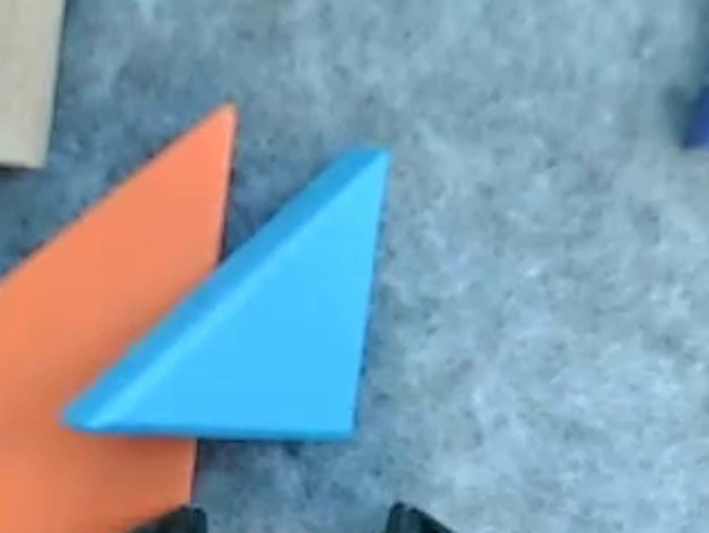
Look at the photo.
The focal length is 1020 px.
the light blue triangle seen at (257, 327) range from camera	10.9 centimeters
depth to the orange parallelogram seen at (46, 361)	11.4 centimeters
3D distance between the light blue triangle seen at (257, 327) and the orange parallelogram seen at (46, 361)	2.5 centimeters
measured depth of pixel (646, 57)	12.9 centimeters
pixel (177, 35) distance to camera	12.2 centimeters
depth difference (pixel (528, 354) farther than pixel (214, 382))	2.2 centimeters
